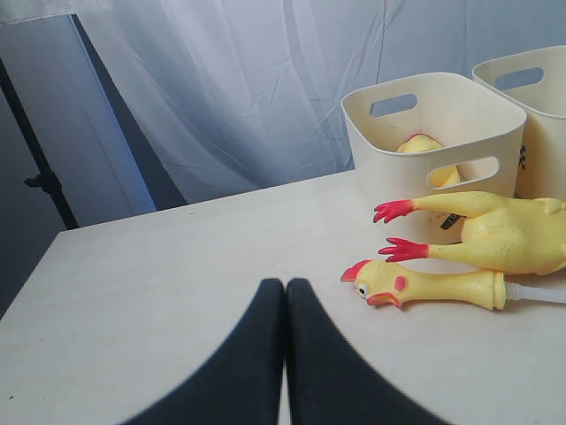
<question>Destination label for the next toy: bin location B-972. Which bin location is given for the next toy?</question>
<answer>B-972</answer>
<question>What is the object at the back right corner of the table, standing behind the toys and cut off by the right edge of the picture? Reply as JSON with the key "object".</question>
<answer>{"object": "cream-colored bin"}</answer>
<question>Depth ordering question: the point at (x=214, y=174) in front of the point at (x=79, y=241) relative to the camera? Format: JSON</question>
<answer>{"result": false}</answer>
<question>farther from camera: the point at (x=300, y=289) or the point at (x=434, y=326)? Format: JSON</question>
<answer>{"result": "point at (x=434, y=326)"}</answer>
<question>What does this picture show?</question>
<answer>A white tabletop with yellow rubber chicken toys lying beside cream-colored bins with handle cutouts, seen past a dark gripper at the bottom edge.</answer>
<question>I want to know how far the point at (x=39, y=177) is from the camera. (in cm) Format: JSON</question>
<answer>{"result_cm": 84}</answer>
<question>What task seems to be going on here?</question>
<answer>Sorting toys into bins</answer>
